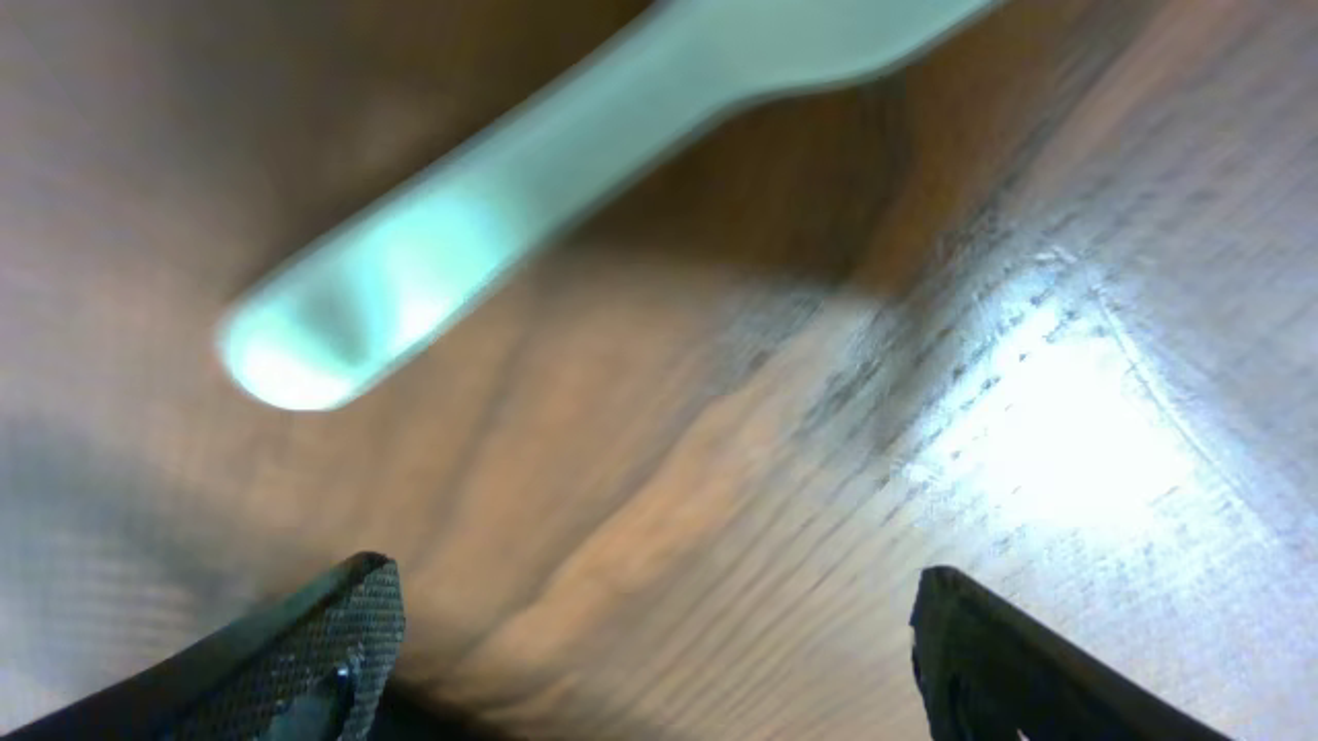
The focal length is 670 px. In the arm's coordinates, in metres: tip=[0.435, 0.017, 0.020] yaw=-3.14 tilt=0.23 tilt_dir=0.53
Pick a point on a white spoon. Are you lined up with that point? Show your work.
White spoon: pixel (351, 309)
Spot straight below the gripper: (686, 474)
Gap right in the picture: about -0.060 m
Gap up in the picture: about 0.027 m
Picture right, in the arm's axes = (cos(yaw), sin(yaw)) = (cos(-3.14), sin(-3.14)) = (-1.000, -0.002)
Picture up, in the arm's axes = (-sin(yaw), cos(yaw)) = (0.002, -1.000)
Move = gap right * picture right + gap up * picture up = -0.060 * (-1.000, -0.002) + 0.027 * (0.002, -1.000) = (0.060, -0.027) m
Target = tip + move = (0.435, 0.017) + (0.060, -0.027) = (0.495, -0.010) m
Length of the move = sqrt(0.060^2 + (-0.027)^2) = 0.066 m
Lined up (within 0.02 m)? 0.066 >= 0.02, so no
